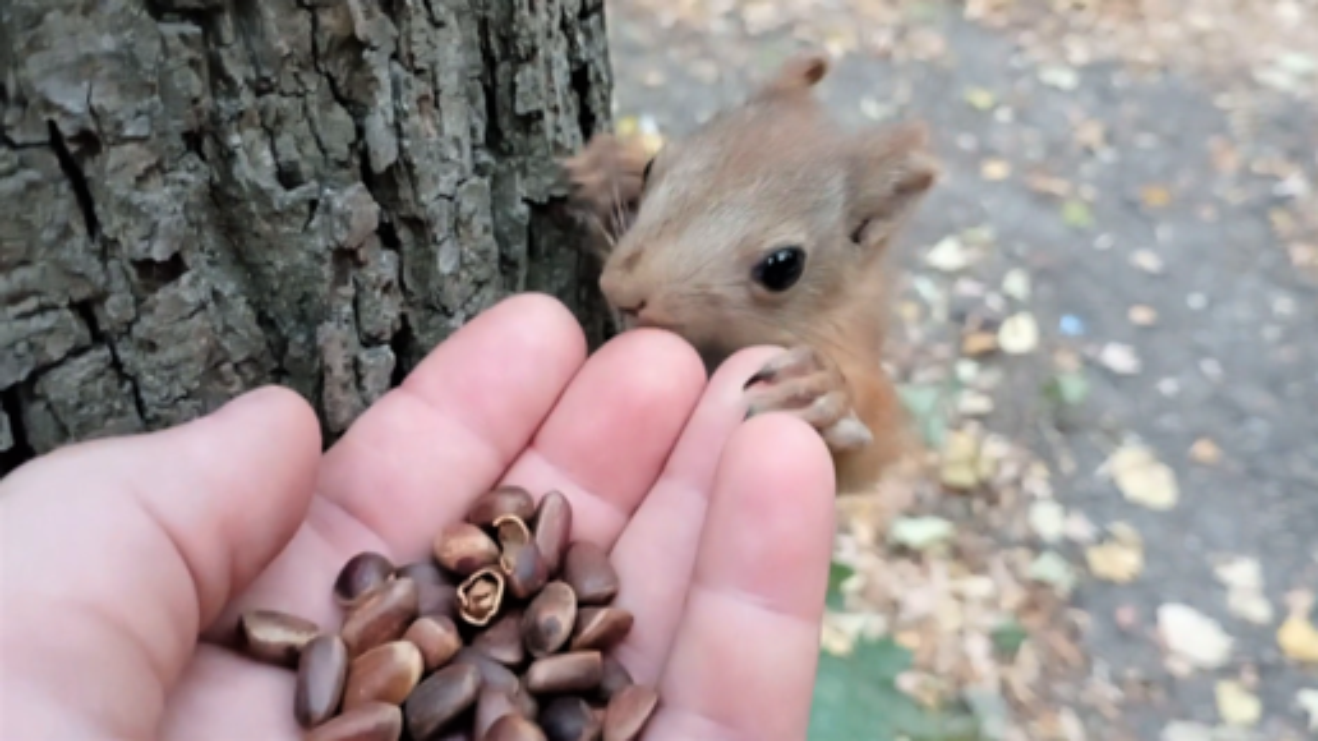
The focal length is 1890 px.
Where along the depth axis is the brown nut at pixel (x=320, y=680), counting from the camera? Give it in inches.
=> Around 10.6 in
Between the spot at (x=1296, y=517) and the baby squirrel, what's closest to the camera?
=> The baby squirrel
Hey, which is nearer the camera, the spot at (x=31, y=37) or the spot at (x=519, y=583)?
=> The spot at (x=31, y=37)
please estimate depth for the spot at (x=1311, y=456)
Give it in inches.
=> Around 19.0 in
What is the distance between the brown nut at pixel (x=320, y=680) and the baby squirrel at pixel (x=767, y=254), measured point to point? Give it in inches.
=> Around 4.7 in
